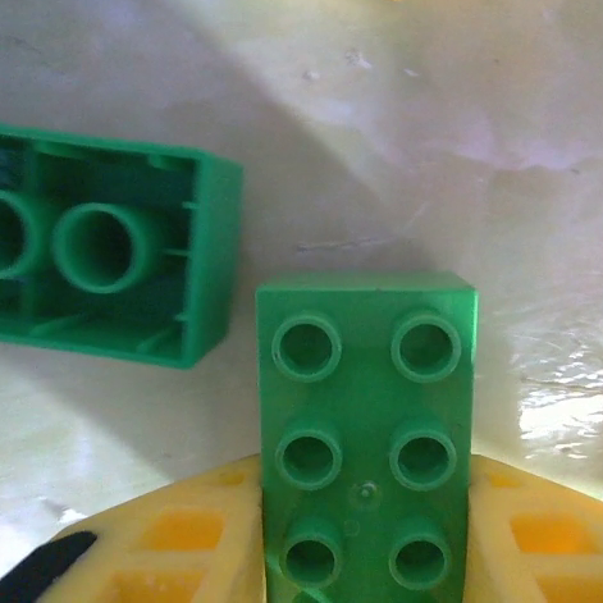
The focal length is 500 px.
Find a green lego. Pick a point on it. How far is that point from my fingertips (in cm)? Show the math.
Where the fingertips would meet: at (364, 452), depth: about 9.5 cm
Green lego: at (368, 353), depth: about 7.3 cm
Ahead = object depth - fingertip depth = 7.3 - 9.5 = -2.2 cm
Right of the fingertips: about 0.0 cm
Down from the fingertips: about -2.1 cm
Distance = sqrt(ahead^2 + right^2 + down^2) = sqrt((-2.2)^2 + 0.0^2 + (-2.1)^2) = 3.0 cm
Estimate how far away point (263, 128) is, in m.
0.091
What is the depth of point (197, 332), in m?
0.074
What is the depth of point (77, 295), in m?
0.090
